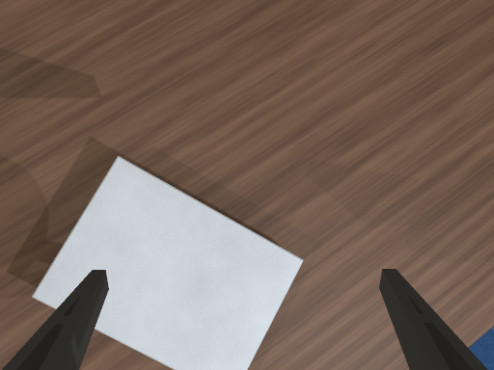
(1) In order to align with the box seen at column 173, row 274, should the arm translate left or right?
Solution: Left.
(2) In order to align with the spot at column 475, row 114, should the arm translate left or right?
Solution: Right.
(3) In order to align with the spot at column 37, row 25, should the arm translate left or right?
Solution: Left.
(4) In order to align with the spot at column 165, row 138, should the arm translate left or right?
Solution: Left.
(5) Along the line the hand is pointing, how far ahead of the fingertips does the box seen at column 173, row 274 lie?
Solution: 86 mm.
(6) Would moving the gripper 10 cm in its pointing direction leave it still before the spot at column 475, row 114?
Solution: Yes.
